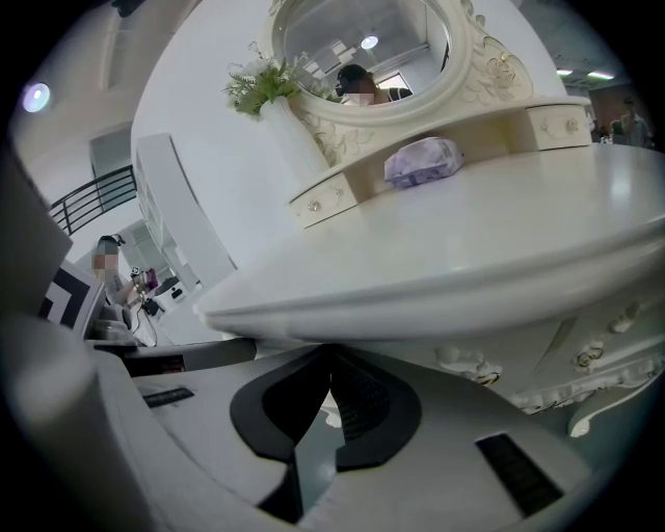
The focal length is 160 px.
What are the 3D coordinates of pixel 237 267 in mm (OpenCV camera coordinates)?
(-657, 17, 976)

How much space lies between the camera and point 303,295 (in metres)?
0.069

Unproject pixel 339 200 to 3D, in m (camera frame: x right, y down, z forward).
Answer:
(0.013, -0.138, 0.318)

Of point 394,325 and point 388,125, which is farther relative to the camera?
point 388,125

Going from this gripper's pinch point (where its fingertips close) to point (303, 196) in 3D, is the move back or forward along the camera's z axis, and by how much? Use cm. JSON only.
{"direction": "forward", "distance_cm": 23.3}

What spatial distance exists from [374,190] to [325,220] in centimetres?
13.8

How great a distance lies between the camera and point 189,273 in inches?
44.06

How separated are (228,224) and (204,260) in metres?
0.287

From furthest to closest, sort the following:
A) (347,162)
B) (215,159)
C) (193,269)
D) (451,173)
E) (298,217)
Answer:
(193,269), (215,159), (298,217), (347,162), (451,173)

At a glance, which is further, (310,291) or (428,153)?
(428,153)

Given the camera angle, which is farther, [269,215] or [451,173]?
[269,215]

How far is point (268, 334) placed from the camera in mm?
94

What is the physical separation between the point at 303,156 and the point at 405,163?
239mm

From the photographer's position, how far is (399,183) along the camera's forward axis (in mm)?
224

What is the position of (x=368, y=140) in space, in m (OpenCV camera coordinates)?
(0.085, -0.303, 0.318)

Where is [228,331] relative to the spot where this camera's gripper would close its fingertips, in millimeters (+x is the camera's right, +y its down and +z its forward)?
(-93, 11, 19)

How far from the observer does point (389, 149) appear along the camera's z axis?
230 millimetres

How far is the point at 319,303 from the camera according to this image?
62mm

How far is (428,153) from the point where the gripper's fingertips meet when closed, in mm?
256

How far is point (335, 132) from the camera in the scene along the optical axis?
331 mm

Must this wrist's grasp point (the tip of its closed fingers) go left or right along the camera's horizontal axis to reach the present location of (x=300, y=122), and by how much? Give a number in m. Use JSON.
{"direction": "left", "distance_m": 0.071}

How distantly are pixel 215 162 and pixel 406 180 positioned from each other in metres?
0.832

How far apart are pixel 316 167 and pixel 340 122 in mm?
141

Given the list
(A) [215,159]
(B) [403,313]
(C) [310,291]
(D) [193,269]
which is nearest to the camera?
(B) [403,313]

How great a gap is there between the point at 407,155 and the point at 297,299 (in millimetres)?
254

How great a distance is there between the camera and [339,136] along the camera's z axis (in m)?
0.335

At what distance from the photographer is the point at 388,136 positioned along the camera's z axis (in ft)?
0.963
